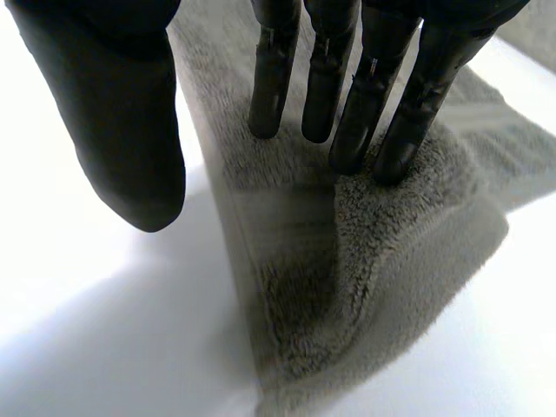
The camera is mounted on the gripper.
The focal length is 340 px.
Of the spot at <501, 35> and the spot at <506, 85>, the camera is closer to the spot at <506, 85>.
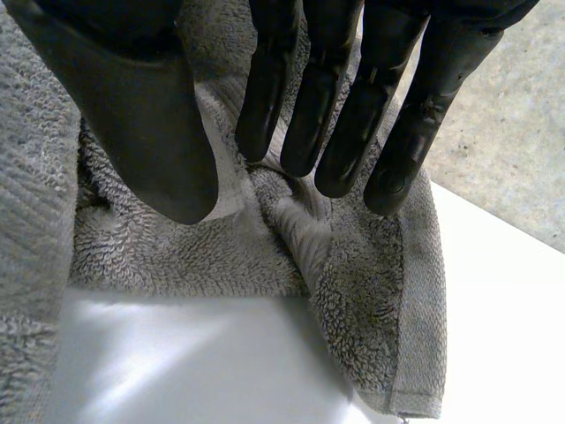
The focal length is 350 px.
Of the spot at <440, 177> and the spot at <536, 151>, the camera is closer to the spot at <536, 151>.
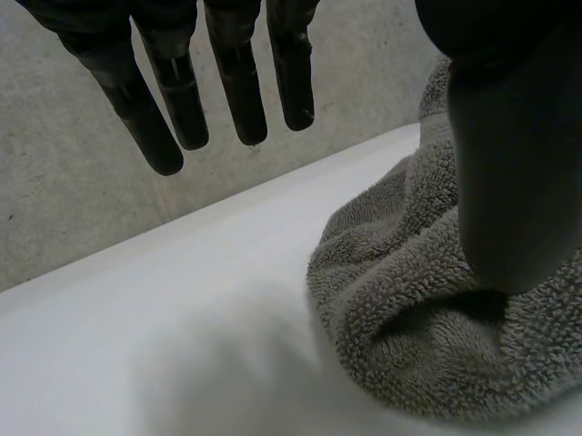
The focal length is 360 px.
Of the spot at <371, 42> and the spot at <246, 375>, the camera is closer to the spot at <246, 375>.
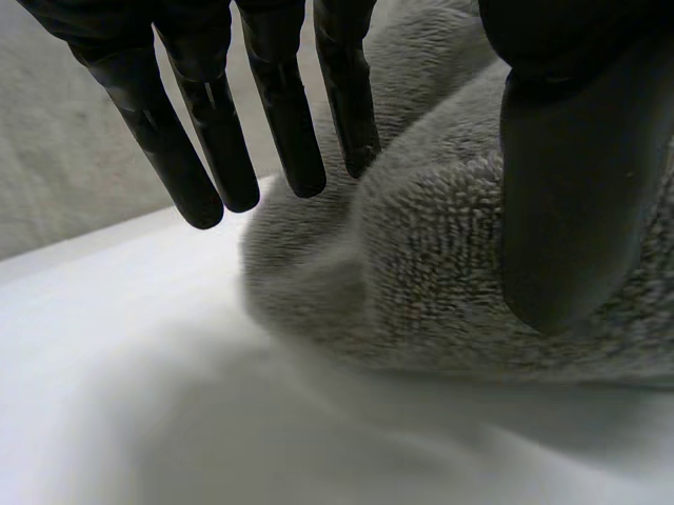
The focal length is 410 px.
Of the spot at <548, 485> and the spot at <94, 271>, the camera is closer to the spot at <548, 485>.
